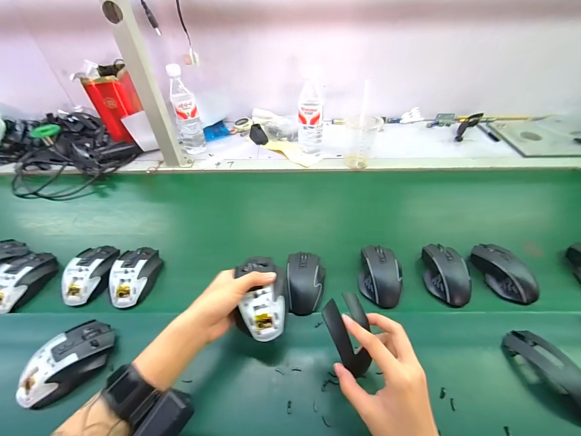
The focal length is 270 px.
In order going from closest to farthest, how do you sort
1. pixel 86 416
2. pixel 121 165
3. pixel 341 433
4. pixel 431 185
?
1. pixel 86 416
2. pixel 341 433
3. pixel 431 185
4. pixel 121 165

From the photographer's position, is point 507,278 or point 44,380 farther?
point 507,278

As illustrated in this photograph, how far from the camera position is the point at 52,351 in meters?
0.358

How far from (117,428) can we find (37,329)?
0.308m

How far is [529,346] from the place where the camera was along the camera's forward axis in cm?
37.6

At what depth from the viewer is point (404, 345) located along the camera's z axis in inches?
11.27

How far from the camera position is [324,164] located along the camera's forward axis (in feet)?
2.439

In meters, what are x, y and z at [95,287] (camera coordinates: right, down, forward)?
(-0.337, 0.119, 0.461)

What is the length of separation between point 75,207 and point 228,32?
60.7cm

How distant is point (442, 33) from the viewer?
0.754 metres

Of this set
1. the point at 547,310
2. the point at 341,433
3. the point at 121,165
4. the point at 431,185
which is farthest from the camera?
the point at 121,165

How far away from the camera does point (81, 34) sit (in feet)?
2.447

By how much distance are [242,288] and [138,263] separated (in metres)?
0.248

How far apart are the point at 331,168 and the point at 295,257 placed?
0.344 meters

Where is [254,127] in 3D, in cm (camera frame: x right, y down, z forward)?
(-11.2, -28.3, 83.2)

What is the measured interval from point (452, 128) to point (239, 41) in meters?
0.718

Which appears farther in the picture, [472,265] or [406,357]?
[472,265]

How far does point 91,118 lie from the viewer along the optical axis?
2.794 feet

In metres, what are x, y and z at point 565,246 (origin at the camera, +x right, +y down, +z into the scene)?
(0.521, 0.054, 0.504)

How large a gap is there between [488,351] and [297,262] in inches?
12.29

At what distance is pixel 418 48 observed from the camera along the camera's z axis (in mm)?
773

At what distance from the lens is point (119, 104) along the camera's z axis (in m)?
0.731
